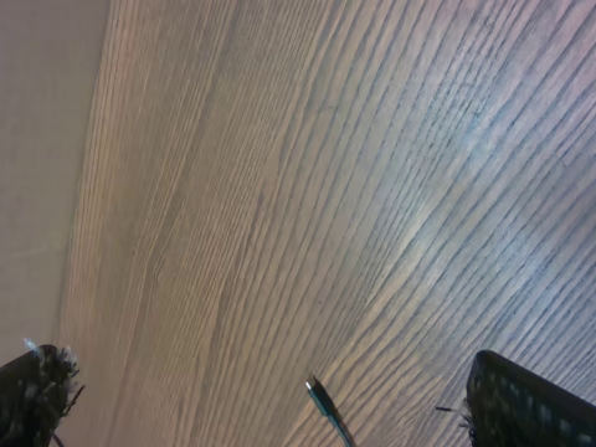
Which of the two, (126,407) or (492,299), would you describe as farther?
(126,407)

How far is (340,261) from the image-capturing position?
307mm

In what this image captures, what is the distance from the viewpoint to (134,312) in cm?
46.4

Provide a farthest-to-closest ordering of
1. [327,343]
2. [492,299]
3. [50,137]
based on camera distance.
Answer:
[50,137] → [327,343] → [492,299]

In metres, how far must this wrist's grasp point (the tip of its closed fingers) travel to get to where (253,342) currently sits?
0.29

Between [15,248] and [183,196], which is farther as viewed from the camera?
[15,248]

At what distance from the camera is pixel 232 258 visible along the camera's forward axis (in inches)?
14.40

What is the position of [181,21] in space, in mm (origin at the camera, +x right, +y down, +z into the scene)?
(-105, -182, 355)

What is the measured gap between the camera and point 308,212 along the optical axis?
0.32m

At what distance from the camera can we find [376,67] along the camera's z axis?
269 mm

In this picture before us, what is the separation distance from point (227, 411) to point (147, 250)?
189 mm

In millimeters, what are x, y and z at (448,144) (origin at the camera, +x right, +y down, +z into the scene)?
(93, -49, 254)

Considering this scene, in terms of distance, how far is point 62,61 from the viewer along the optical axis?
0.40m

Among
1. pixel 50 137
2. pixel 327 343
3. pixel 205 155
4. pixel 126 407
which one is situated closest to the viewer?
pixel 327 343

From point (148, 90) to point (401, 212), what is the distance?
27.8 centimetres

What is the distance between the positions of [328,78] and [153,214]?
0.24 metres

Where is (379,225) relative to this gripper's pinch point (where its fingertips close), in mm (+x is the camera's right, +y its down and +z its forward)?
(62, -33, 191)

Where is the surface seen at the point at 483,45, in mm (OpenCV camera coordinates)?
(106, -102, 235)

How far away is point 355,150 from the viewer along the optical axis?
287 millimetres

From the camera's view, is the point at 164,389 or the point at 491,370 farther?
the point at 164,389

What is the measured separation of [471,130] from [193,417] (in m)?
0.39

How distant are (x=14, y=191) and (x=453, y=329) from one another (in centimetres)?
46.5

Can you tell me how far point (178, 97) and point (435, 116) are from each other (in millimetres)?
235

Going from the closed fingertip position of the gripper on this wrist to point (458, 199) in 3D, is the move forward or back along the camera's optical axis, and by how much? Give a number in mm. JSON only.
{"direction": "forward", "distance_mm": 161}

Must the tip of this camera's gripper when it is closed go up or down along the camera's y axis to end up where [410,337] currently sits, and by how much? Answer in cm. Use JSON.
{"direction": "down", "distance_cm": 4.5}

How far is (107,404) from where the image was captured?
531mm

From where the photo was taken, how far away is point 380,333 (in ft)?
0.98
